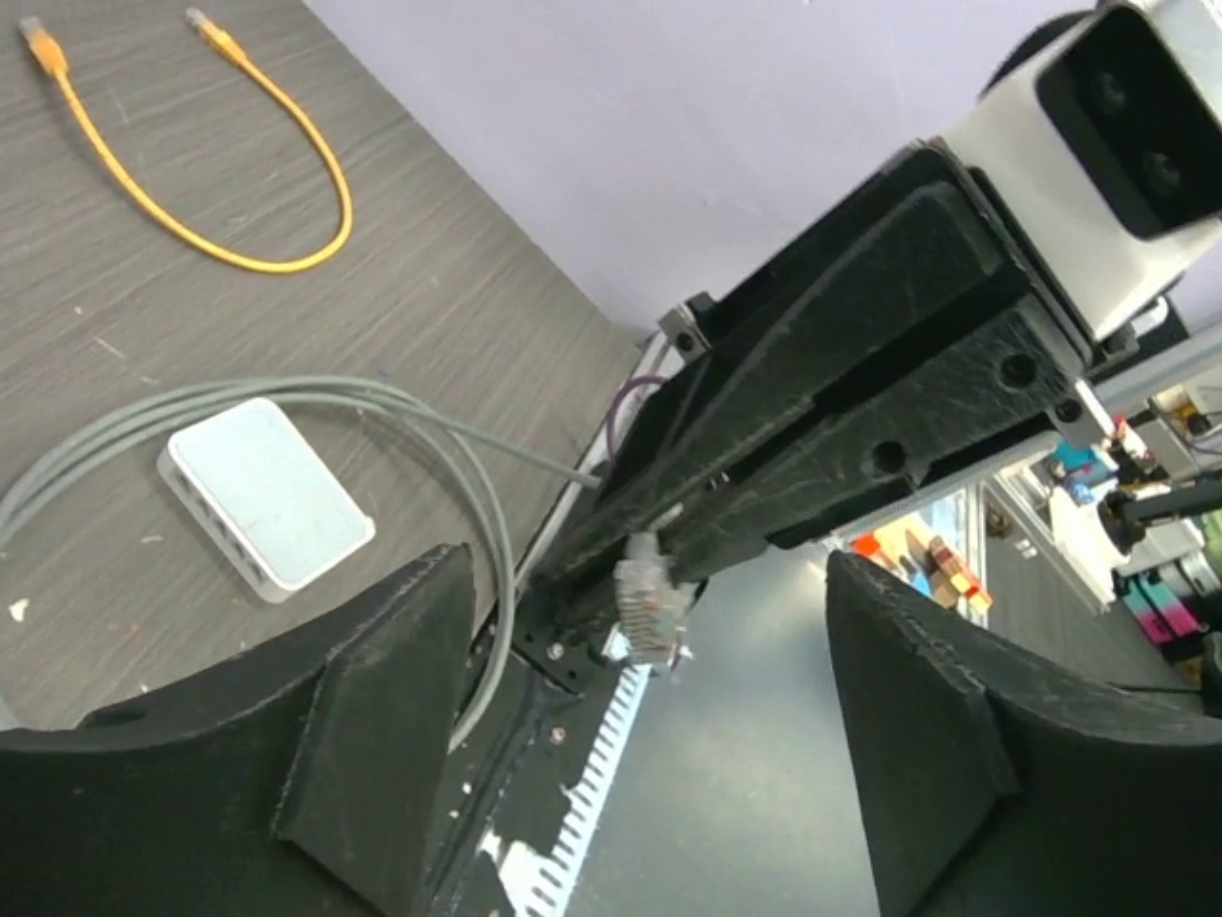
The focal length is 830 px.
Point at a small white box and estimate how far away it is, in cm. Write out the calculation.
Position in the image: (266, 503)
Opposite edges: (201, 420), (326, 572)
Apparent size = √((326 − 201)² + (572 − 420)²) = 197 px
Actual size ≈ 10.5 cm
Distance from the camera = focal length × actual size ÷ apparent size = 830 × 10.5 ÷ 197 = 44.2 cm
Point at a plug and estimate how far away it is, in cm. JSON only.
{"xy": [653, 608], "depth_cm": 18.4}
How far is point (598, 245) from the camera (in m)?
0.79
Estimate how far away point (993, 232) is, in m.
0.17
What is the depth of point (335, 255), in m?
0.59
